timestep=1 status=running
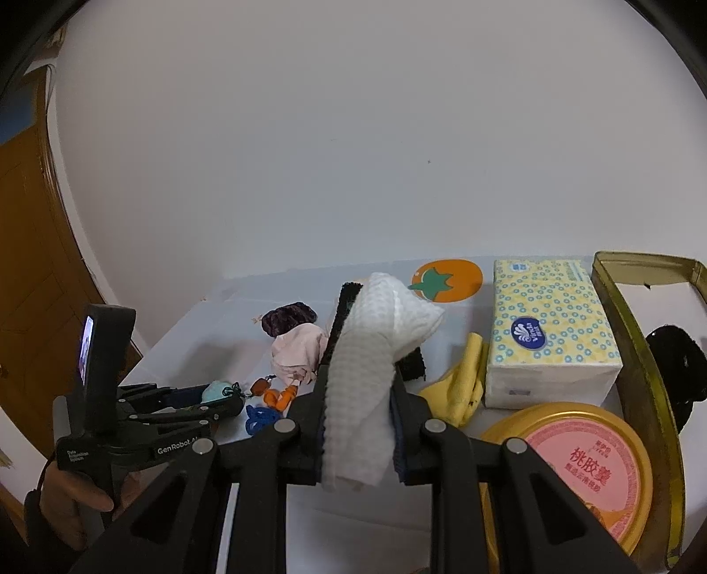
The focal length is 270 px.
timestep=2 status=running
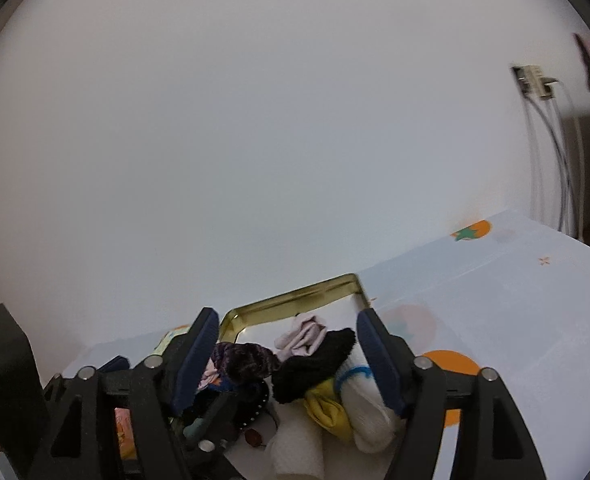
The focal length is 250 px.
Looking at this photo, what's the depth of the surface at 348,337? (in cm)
approx. 20.0 centimeters

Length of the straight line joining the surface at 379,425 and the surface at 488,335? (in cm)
approx. 16.6 centimeters

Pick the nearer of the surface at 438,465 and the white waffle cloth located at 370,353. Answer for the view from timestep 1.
the surface at 438,465

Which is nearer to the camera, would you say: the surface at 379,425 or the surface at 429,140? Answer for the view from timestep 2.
the surface at 379,425

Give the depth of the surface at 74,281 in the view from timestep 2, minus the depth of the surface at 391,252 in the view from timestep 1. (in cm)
12.8 centimeters

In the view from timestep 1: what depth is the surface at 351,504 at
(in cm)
approx. 12.0 centimeters

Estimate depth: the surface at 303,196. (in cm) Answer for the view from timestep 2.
approx. 40.4 centimeters

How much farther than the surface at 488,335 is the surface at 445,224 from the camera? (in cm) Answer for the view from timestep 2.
approx. 22.6 centimeters

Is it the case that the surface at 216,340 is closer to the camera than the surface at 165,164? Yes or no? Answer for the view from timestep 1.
yes

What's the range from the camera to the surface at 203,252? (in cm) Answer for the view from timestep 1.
approx. 47.0 centimeters

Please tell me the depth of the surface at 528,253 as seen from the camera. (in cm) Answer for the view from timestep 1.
approx. 28.1 centimeters

